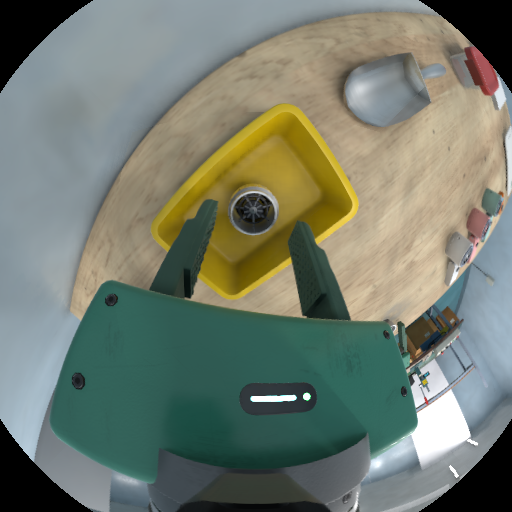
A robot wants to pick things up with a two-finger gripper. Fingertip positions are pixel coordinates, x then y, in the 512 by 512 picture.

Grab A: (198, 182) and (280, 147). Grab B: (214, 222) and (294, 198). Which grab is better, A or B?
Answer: B

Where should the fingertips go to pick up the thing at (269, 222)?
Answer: [[218, 209], [285, 199]]

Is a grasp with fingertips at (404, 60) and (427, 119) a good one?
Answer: No

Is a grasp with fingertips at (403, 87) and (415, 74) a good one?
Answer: Yes

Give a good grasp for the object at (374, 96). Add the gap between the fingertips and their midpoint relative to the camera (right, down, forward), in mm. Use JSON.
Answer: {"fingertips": [[361, 61], [399, 124]], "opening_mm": 90, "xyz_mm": [149, -191, 114]}

